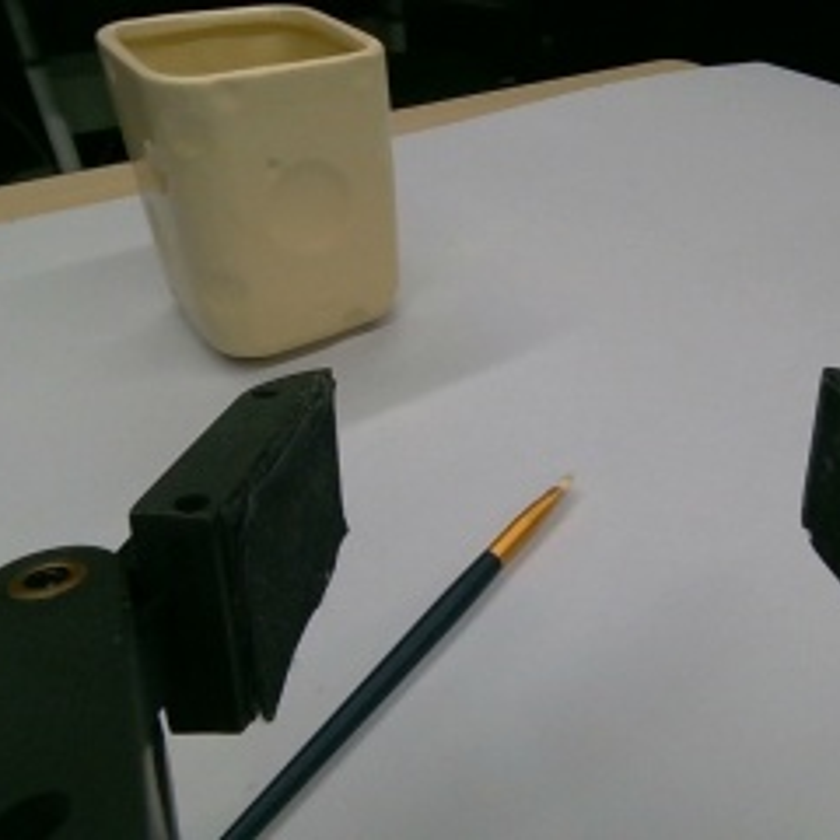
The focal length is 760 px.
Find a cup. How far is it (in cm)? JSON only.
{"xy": [246, 85], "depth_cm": 23.3}
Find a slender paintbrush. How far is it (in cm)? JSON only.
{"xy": [449, 607], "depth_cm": 20.9}
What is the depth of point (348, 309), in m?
0.30
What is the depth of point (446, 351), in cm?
31.1
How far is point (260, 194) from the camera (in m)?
0.25
